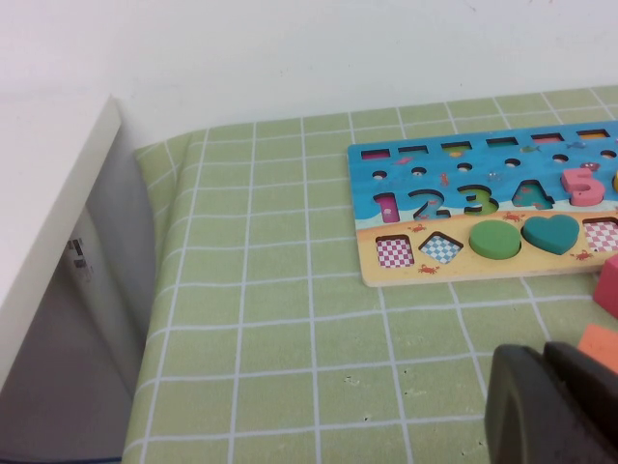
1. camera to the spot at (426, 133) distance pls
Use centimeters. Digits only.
56.3
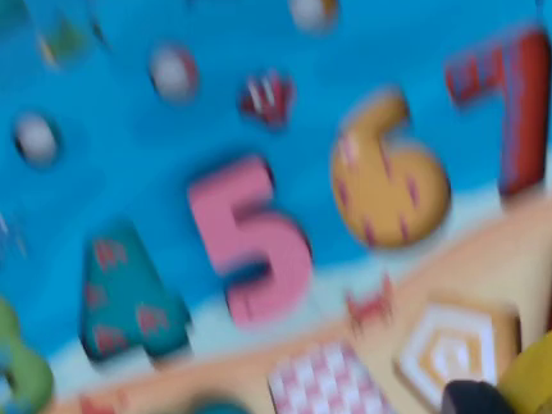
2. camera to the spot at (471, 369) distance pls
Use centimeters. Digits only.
22.9
